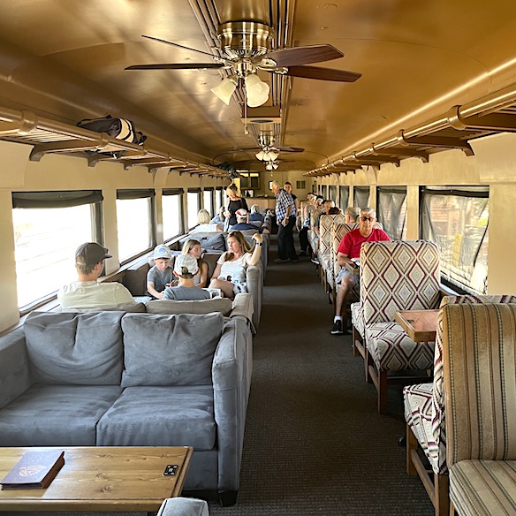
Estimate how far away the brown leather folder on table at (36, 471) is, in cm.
227.7
